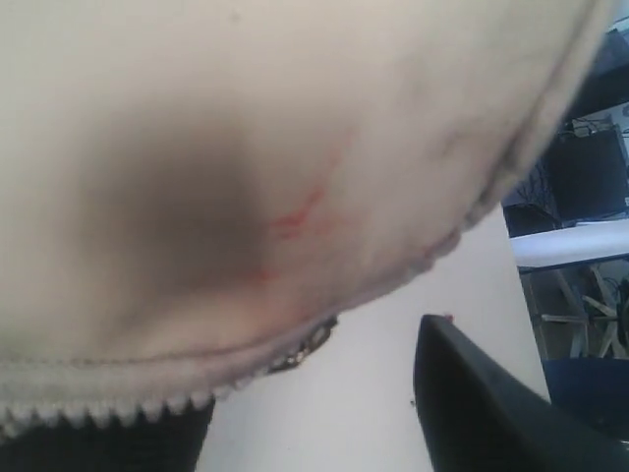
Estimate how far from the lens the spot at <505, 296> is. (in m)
0.514 meters
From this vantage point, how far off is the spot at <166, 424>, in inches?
3.5 inches
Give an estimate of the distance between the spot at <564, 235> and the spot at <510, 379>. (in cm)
199.8 centimeters
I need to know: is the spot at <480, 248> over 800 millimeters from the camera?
no
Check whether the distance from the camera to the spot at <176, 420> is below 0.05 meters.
no
